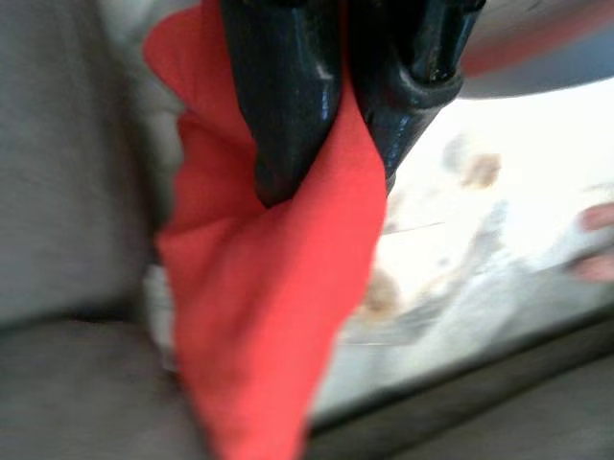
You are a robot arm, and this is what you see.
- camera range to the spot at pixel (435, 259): 0.99 m
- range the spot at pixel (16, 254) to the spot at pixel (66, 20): 0.14 m
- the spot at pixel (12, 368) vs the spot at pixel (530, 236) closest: the spot at pixel (12, 368)
